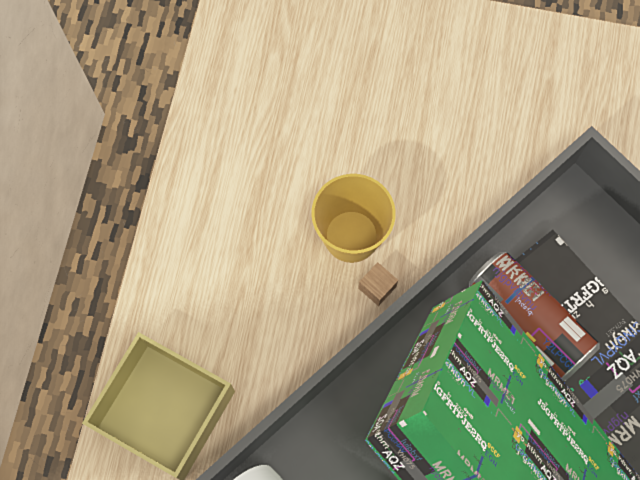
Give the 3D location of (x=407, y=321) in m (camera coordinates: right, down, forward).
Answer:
(0.092, 0.085, 1.042)

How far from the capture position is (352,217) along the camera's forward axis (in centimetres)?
107.5

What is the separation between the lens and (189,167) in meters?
1.098

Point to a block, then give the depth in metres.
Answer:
[378,284], 1.027 metres

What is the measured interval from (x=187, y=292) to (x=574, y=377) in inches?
16.03

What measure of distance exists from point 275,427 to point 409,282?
21.2 cm

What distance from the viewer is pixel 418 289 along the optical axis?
978mm

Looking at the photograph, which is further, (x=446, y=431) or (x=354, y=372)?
(x=354, y=372)

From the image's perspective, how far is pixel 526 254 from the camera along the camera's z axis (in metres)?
1.032

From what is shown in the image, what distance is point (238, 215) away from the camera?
3.546 feet

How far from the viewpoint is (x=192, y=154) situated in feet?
3.616

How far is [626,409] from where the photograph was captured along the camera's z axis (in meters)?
0.984

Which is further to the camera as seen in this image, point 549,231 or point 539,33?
point 539,33

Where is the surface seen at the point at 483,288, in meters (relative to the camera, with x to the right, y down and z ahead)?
(0.140, 0.042, 0.854)

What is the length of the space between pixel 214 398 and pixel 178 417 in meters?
0.041

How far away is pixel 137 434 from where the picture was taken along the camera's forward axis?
39.70 inches

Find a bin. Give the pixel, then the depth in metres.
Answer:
(160, 406), 1.017 metres

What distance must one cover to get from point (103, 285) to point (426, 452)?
1067 mm

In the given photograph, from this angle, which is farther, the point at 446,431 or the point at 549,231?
the point at 549,231
